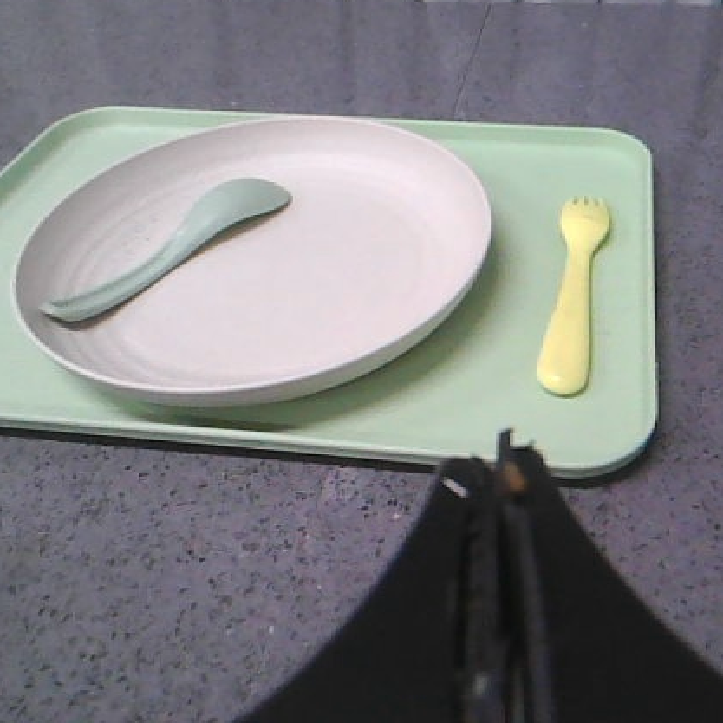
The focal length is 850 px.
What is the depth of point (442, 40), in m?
0.666
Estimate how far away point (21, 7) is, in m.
0.738
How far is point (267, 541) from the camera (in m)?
0.312
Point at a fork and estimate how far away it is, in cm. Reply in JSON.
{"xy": [583, 219], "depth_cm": 45.0}
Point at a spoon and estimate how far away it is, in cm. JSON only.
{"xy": [236, 201], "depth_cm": 46.0}
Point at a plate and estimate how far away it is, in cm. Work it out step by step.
Pixel: (318, 293)
Endpoints: (14, 296), (490, 228)
Span in the image = sqrt((490 - 14)^2 + (296 - 228)^2) = 481 px
Actual span: about 21.6 cm
Distance = focal length * actual span / span in the image = 850 * 21.6 / 481 = 38.2 cm
